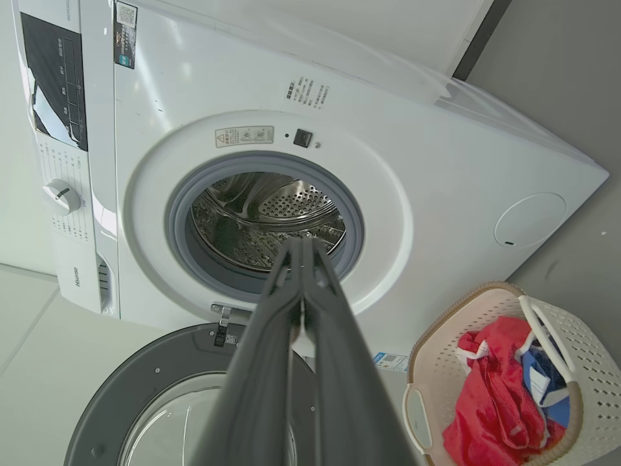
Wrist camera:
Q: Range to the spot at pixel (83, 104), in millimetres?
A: 390 millimetres.
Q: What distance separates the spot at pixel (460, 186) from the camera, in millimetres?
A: 474 millimetres.
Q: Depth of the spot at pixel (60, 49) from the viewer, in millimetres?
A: 352 millimetres.
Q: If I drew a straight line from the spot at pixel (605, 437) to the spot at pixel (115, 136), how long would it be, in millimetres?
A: 702 millimetres.
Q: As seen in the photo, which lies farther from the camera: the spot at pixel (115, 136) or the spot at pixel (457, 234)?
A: The spot at pixel (457, 234).
